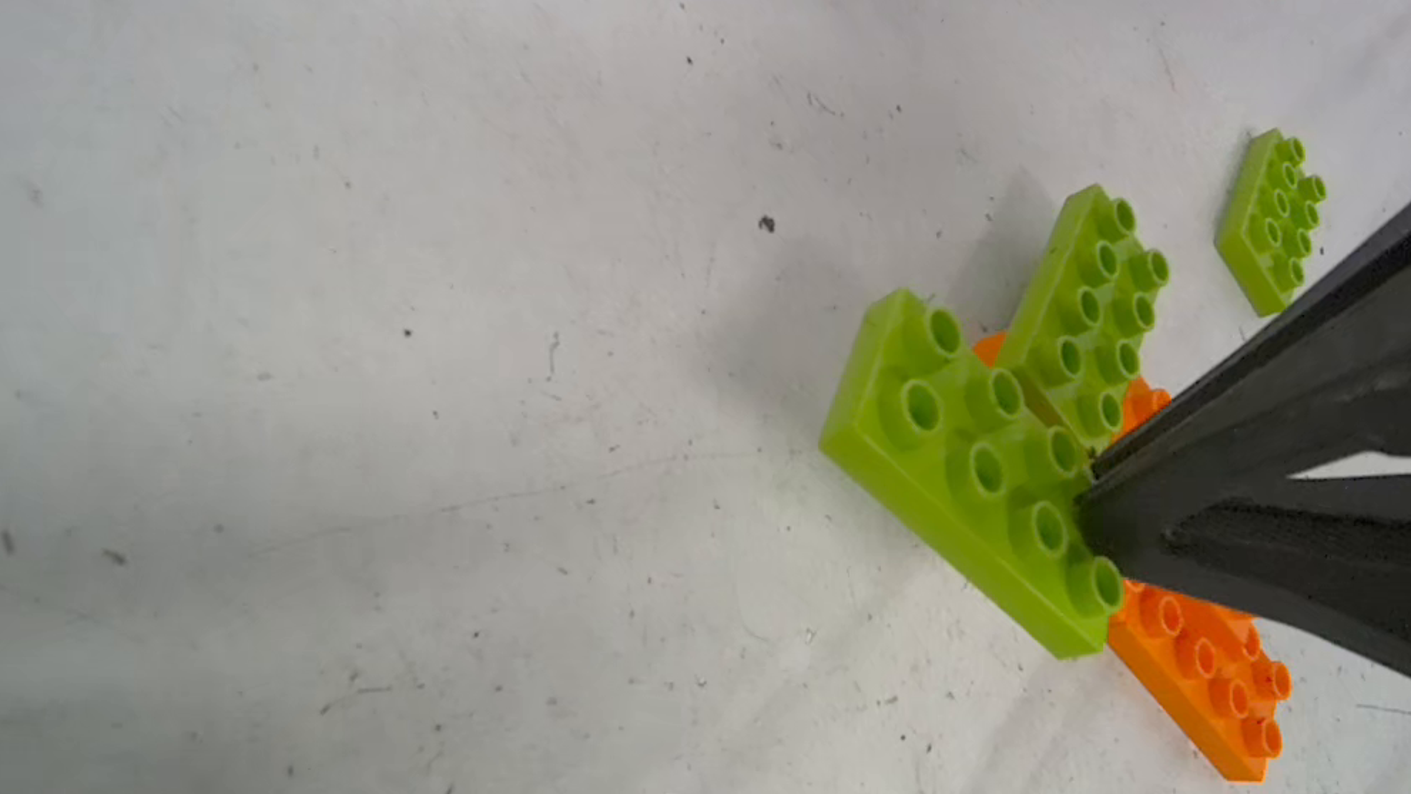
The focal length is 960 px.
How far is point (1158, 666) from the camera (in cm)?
22.9
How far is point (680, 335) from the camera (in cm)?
17.3
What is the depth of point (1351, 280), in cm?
14.1
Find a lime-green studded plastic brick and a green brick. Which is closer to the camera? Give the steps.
Lime-green studded plastic brick: at (931, 432), depth ≈ 16.1 cm
Green brick: at (1263, 243), depth ≈ 31.4 cm
Compare the depths: 16.1 < 31.4
Closer: lime-green studded plastic brick
